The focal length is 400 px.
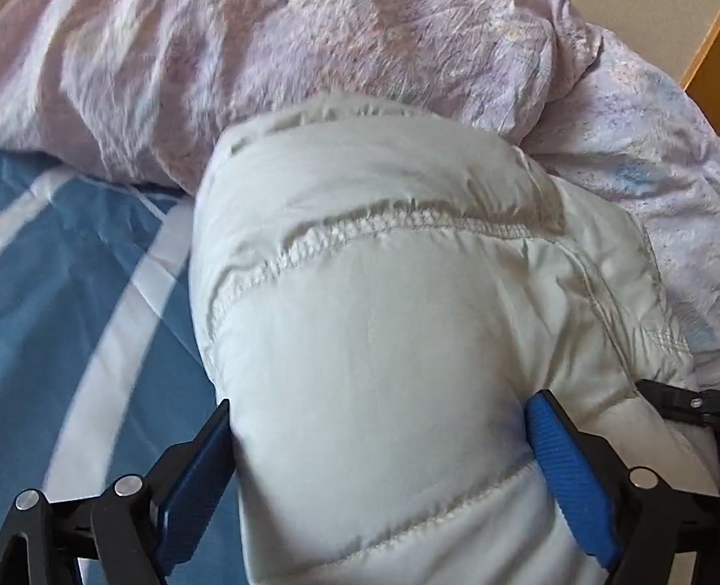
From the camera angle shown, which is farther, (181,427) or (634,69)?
(634,69)

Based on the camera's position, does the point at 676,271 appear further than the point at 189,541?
Yes

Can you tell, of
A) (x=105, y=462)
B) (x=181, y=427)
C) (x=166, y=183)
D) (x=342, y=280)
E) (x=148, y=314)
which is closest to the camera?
(x=342, y=280)

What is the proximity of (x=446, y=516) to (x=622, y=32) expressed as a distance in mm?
553

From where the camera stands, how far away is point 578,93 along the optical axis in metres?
0.333

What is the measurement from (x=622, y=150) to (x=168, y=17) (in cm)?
42.7

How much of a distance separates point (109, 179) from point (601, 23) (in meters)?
0.556

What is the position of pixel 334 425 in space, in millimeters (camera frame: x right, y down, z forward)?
(-7, 36, 104)

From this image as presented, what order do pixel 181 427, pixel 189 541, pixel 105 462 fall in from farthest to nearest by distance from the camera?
pixel 181 427 > pixel 105 462 > pixel 189 541

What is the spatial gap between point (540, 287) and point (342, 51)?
0.218 m

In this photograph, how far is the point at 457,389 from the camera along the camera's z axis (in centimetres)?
10.8

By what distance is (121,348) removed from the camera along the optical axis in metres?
0.190

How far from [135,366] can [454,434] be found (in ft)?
0.551

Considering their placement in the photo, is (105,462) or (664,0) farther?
(664,0)

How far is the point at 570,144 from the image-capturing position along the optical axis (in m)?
0.345

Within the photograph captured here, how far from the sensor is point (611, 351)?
150 mm

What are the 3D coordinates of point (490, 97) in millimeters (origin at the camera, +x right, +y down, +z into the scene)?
(106, -163, 292)

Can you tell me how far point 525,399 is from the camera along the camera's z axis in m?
0.117

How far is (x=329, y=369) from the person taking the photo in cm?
11.1

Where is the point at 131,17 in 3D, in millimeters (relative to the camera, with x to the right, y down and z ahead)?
(-180, -209, 216)

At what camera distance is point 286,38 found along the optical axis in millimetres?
249

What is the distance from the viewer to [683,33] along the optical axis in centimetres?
32.0

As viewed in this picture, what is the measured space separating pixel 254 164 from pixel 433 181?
0.075 meters
